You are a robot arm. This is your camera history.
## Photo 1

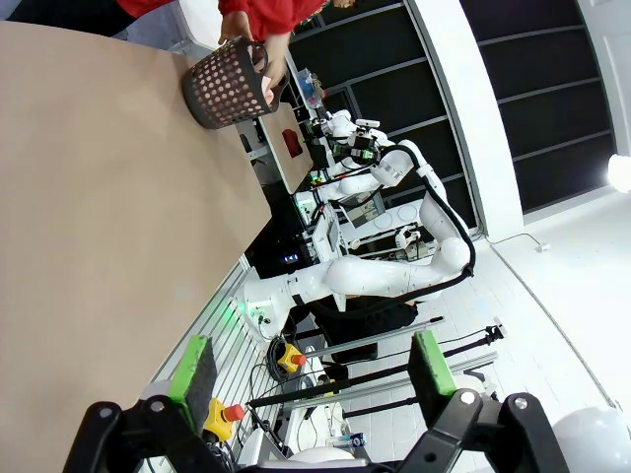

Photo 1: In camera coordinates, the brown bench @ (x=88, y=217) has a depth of 44.4 cm.
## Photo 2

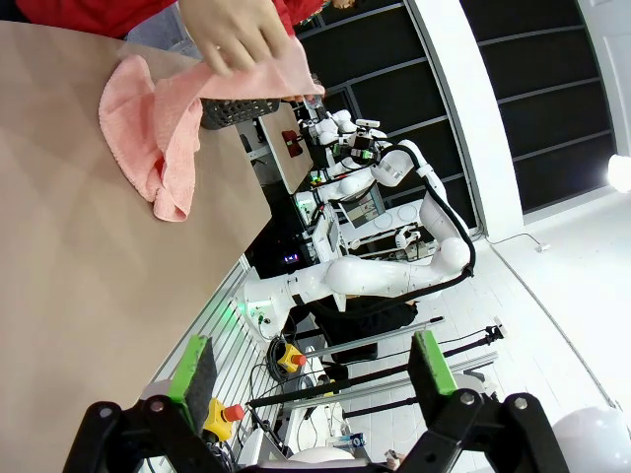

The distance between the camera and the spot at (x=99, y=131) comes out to 50.4 cm.
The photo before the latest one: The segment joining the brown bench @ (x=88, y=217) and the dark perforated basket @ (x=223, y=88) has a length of 51.6 cm.
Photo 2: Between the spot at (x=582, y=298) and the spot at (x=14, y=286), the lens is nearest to the spot at (x=14, y=286).
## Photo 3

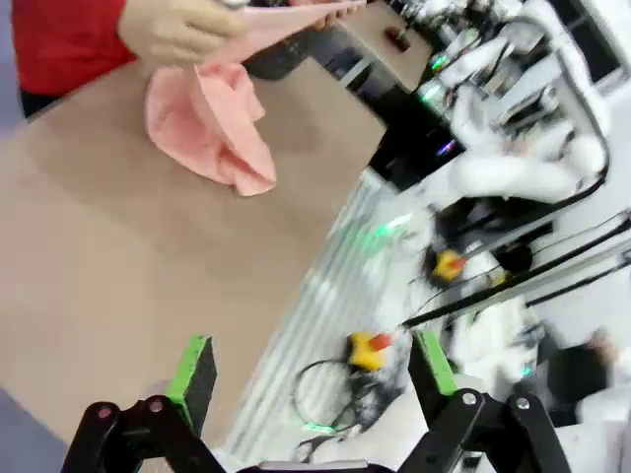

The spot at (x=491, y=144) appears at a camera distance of 219.9 cm.
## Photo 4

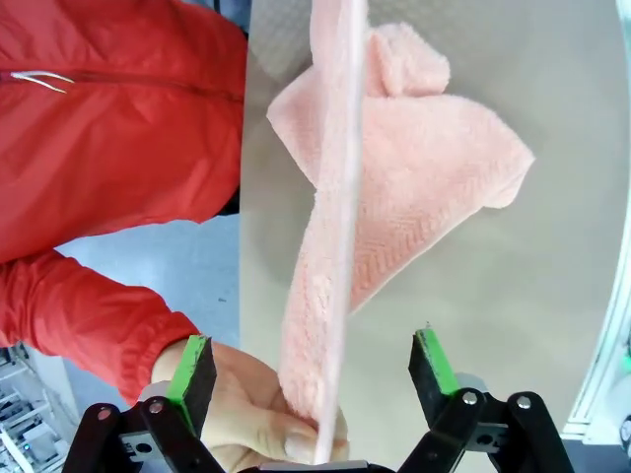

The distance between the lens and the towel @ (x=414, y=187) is 39.7 cm.
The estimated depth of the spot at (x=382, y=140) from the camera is 37.9 cm.
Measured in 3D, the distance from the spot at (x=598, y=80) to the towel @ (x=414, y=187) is 32.5 cm.
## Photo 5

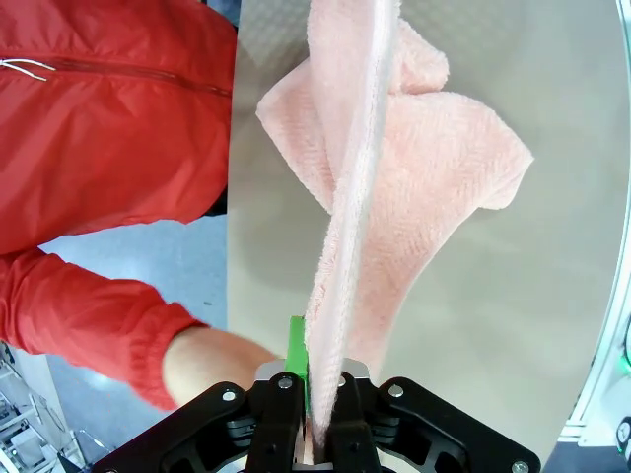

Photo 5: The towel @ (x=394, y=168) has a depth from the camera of 37.5 cm.
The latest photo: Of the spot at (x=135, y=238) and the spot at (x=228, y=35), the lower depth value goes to the spot at (x=228, y=35).
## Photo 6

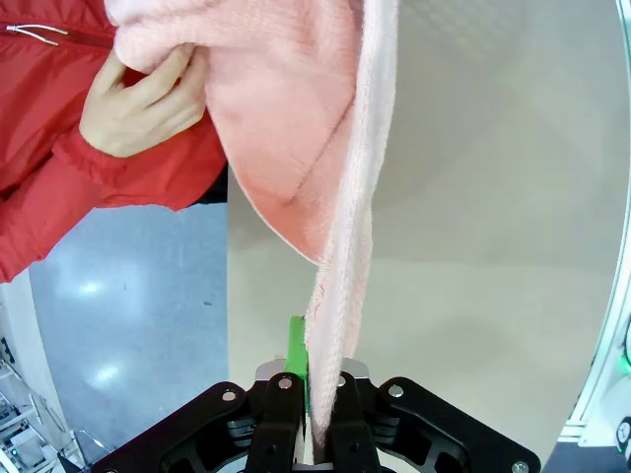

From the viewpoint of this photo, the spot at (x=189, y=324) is 178.1 cm away.
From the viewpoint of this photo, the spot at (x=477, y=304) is 45.5 cm away.
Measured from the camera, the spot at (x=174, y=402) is 195.2 cm away.
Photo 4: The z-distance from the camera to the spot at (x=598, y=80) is 34.2 cm.
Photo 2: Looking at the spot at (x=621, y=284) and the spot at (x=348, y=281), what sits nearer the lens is the spot at (x=348, y=281).
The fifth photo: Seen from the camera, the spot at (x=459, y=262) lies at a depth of 45.5 cm.
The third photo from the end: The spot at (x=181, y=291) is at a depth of 185.8 cm.
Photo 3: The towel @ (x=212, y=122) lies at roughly 59.5 cm from the camera.
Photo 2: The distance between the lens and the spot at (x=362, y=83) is 453.0 cm.
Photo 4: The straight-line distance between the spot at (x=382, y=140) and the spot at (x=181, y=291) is 172.6 cm.
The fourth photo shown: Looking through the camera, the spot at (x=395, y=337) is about 52.3 cm away.
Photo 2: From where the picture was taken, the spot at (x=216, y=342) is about 92.4 cm away.
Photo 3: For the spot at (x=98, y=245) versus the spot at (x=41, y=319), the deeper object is the spot at (x=98, y=245).
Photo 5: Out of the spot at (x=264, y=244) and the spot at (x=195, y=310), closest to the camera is the spot at (x=264, y=244).
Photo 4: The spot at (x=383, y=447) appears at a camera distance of 56.6 cm.
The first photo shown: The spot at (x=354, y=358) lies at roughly 309.9 cm from the camera.
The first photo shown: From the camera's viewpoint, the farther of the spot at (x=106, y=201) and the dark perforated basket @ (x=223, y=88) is the dark perforated basket @ (x=223, y=88).
